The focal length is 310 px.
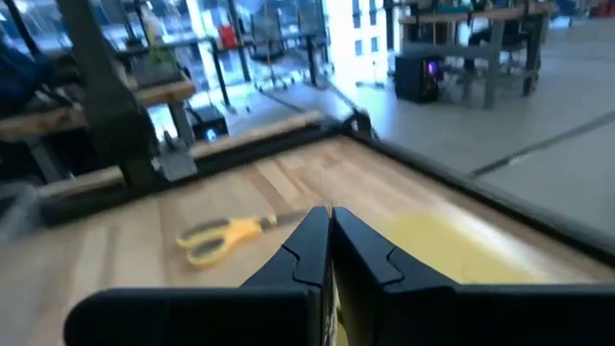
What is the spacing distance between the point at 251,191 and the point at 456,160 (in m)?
2.05

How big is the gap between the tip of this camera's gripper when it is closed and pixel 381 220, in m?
0.28

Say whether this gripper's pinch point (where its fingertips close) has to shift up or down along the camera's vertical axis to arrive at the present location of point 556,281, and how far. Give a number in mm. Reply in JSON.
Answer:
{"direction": "down", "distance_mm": 76}

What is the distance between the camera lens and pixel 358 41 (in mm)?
4822

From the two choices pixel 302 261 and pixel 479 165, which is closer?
pixel 302 261

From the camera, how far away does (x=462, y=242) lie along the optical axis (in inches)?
11.08

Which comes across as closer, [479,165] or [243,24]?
[479,165]

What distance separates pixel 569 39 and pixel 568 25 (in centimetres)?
21.1

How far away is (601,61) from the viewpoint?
11.901ft

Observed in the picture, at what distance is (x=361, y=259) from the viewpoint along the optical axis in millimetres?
71

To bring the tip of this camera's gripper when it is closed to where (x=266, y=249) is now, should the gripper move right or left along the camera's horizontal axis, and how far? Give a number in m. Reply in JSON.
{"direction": "left", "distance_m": 0.055}

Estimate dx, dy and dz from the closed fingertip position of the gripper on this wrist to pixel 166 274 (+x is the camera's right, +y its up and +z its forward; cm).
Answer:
(-16.3, -9.4, 23.1)

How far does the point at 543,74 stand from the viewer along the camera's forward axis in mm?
3578

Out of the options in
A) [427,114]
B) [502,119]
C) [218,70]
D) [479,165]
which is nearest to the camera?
[479,165]

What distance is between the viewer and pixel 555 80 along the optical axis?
336.2 centimetres

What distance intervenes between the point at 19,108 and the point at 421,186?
5.350ft

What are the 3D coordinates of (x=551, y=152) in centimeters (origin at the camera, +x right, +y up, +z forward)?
(165.8, 12.7, 209.9)

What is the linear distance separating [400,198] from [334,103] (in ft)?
10.97

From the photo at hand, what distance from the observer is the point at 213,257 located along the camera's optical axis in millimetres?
346

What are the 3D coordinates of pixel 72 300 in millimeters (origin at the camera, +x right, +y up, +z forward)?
(-243, -135, 323)

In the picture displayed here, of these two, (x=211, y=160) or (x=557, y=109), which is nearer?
(x=211, y=160)

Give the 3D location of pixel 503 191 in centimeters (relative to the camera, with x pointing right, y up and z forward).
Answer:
(23.1, -2.4, 36.5)

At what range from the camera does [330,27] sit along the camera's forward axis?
473.5 centimetres

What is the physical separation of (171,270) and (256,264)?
96 millimetres

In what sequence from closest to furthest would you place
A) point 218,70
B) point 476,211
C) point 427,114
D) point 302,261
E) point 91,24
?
point 302,261
point 476,211
point 91,24
point 427,114
point 218,70

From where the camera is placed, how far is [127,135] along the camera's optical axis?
455 millimetres

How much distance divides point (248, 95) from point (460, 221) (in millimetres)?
4460
